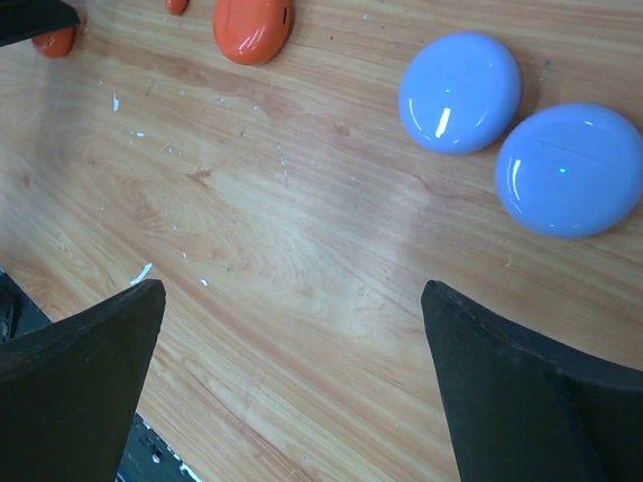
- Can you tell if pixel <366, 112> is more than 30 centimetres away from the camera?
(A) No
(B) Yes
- (A)
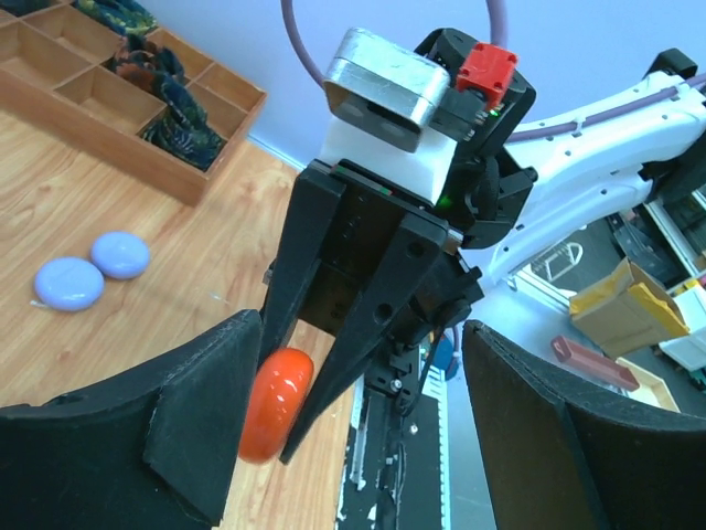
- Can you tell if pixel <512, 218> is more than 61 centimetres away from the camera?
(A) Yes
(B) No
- (B)
